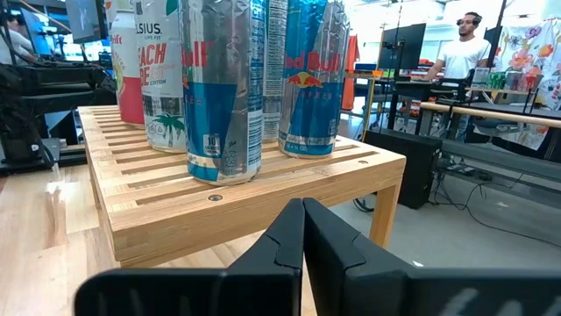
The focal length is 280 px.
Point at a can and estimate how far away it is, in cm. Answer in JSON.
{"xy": [223, 25], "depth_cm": 15.8}
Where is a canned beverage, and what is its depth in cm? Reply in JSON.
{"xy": [156, 104], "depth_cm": 23.7}
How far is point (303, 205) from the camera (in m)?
0.097
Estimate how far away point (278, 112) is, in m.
0.289
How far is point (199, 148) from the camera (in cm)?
18.6
